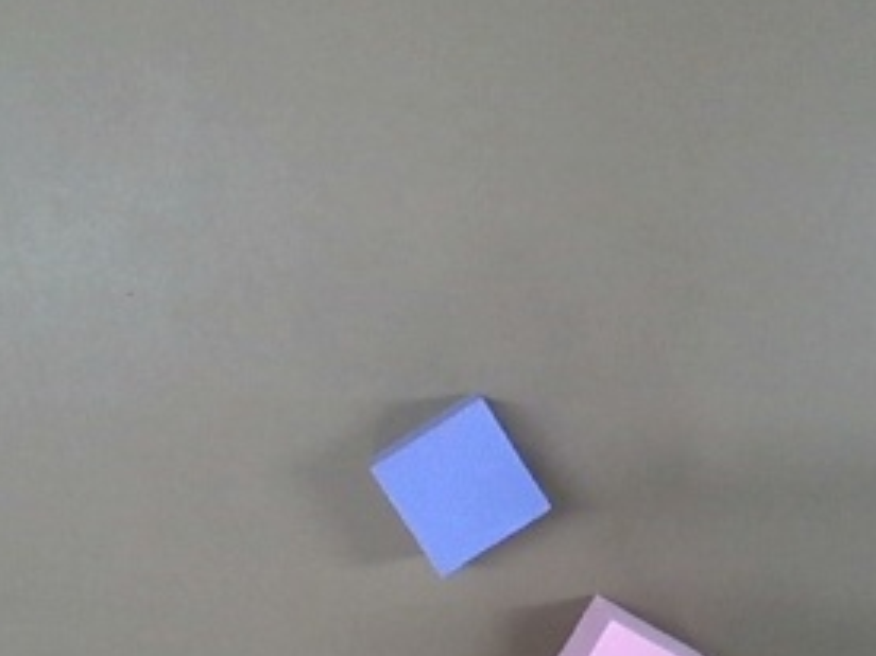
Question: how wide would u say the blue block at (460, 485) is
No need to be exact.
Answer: About 6 cm.

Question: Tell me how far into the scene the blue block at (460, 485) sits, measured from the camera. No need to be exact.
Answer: About 56 cm.

